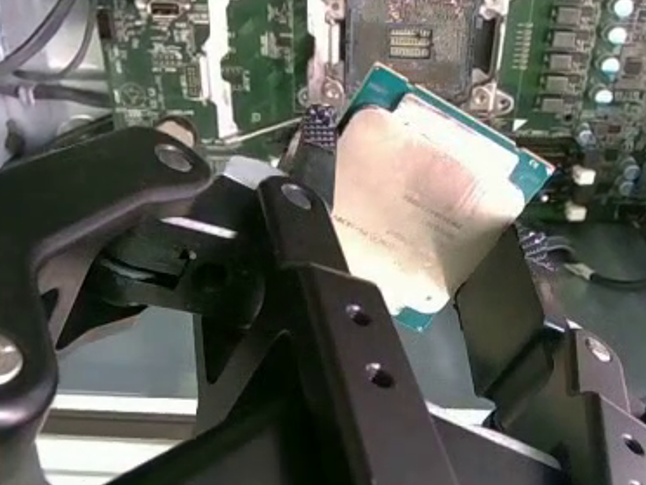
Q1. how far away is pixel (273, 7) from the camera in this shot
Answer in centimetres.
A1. 31.2 cm or so.

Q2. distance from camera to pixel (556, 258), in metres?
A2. Depth: 0.334 m.

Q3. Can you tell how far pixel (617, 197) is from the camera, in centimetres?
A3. Approximately 34.9 cm.

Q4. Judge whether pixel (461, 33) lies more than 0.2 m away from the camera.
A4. Yes

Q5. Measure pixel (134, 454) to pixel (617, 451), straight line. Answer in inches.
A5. They're about 7.7 in apart.

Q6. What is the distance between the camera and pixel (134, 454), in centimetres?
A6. Close to 24.4 cm.

